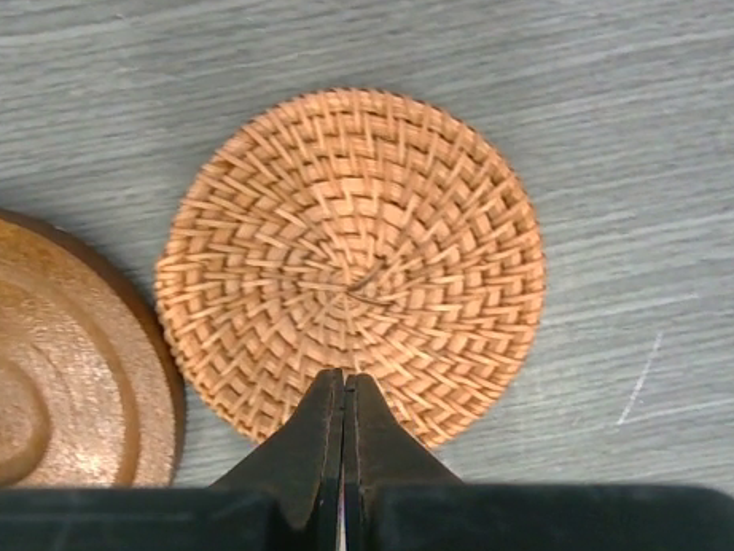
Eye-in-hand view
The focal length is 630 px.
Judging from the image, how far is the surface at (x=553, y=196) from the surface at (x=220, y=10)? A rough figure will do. 9 cm
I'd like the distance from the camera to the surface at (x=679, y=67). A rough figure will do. 16 cm
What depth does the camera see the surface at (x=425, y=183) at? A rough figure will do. 16 cm
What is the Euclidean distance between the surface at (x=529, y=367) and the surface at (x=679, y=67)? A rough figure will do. 8 cm
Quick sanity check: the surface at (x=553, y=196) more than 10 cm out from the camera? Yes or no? yes
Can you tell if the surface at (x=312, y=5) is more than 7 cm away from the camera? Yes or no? yes
